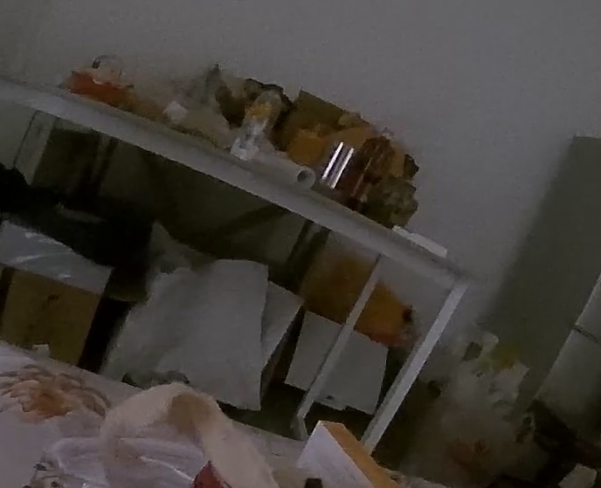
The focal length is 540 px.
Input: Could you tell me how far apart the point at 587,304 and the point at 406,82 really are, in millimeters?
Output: approx. 1089 mm
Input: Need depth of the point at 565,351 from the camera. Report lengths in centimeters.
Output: approx. 182.3 cm
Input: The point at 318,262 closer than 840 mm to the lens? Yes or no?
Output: no
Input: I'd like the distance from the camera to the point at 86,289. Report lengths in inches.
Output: approx. 41.2 in
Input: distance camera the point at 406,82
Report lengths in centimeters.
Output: approx. 208.0 cm
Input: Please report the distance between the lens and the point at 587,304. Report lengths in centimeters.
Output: approx. 179.0 cm
